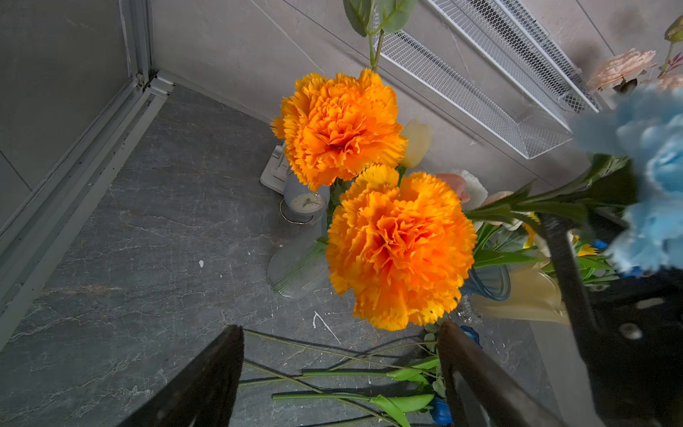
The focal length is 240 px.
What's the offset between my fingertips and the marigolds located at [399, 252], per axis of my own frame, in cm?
2.6 cm right; 2.2 cm up; 2.4 cm forward.
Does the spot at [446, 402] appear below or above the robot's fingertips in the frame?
Below.
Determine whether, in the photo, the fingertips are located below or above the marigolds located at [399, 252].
Below.
